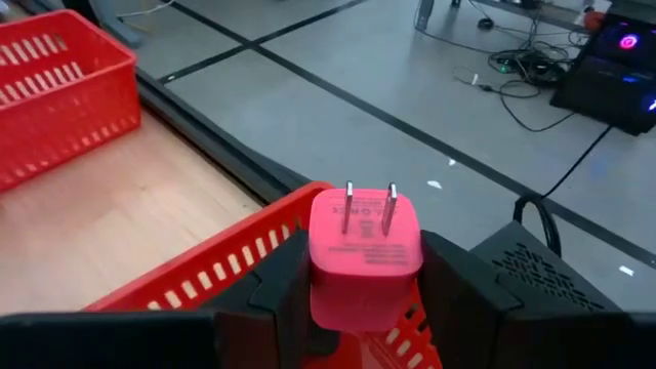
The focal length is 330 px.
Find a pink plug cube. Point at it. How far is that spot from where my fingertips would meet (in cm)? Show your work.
Where the fingertips would meet: pixel (361, 244), depth: about 10.9 cm
Pink plug cube: pixel (365, 244), depth: about 9.3 cm
Forward = object depth - fingertip depth = 9.3 - 10.9 = -1.6 cm
Right of the fingertips: about 0.0 cm
Down from the fingertips: about -0.3 cm
Total distance = sqrt(forward^2 + right^2 + down^2) = sqrt((-1.6)^2 + 0.0^2 + (-0.3)^2) = 1.6 cm
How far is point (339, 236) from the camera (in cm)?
9.5
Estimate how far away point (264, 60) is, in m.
2.086
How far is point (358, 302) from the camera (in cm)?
9.5
